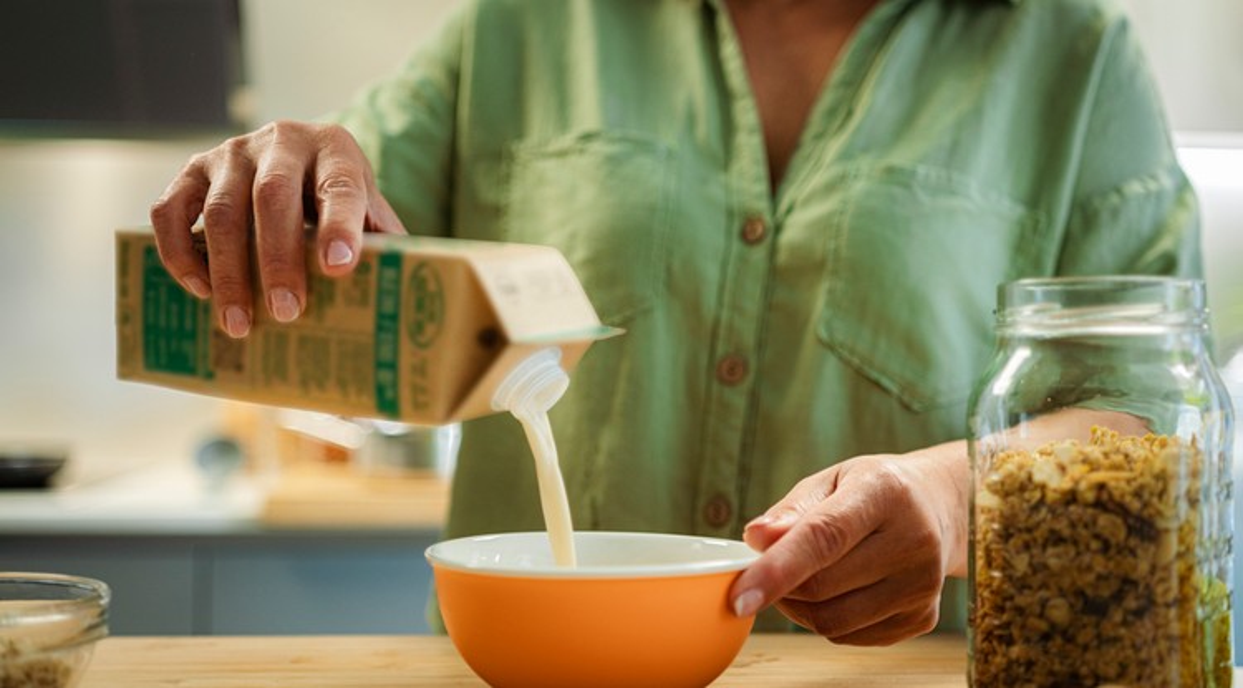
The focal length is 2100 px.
I'd like the distance from the camera to the shirt chest pocket at pixel 920,279. [m]
1.27 meters
please estimate depth for the milk carton
[m]
0.91 meters
Could you check which is nearer to the camera, the spot at pixel 1132,531 or the spot at pixel 446,203?
the spot at pixel 1132,531
Which one is deeper in the image, the bowl rim at pixel 630,571 or the spot at pixel 872,146?
the spot at pixel 872,146
What distance separates the spot at pixel 739,290 from the camera (m)?
1.28 meters
How far is it from the milk carton at pixel 365,329 over to the bowl rim at pixel 630,571 (m)?
0.15 meters
Judging from the image, how far is the spot at pixel 872,146 from the shirt chest pocket at pixel 920,279 (m)?
0.09 meters
